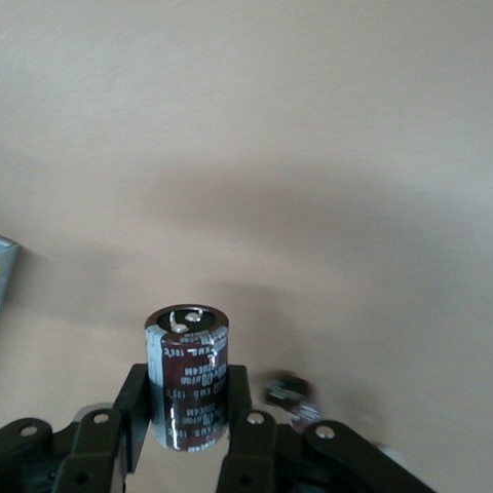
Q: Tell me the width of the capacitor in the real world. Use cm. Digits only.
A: 2.8
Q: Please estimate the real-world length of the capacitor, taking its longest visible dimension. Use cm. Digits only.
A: 5.3
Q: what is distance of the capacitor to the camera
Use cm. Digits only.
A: 13.6
